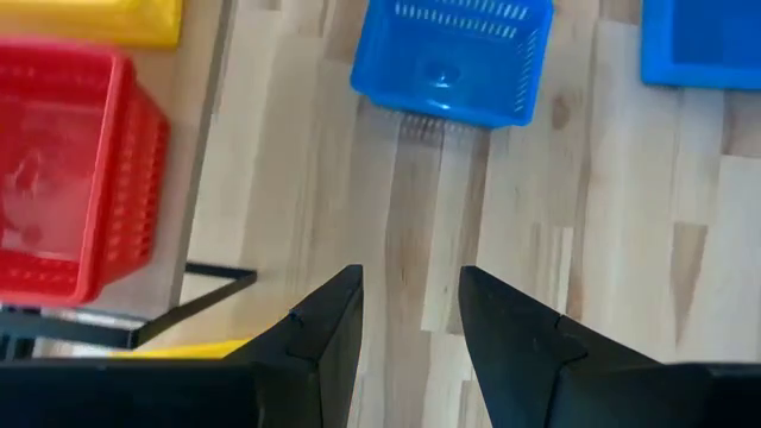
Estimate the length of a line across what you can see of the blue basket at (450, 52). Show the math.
Actual size ≈ 15.5 cm
Opposite edges: (362, 33), (541, 67)
Size in the image = √((541 − 362)² + (67 − 33)²) = 182 px
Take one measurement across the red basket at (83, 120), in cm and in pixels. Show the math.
Actual size ≈ 11.8 cm
Opposite edges: (84, 45), (84, 302)
Size in the image = 302 − 45 = 257 px
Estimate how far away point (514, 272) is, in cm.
36.7
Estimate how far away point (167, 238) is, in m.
0.223
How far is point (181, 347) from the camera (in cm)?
36.3
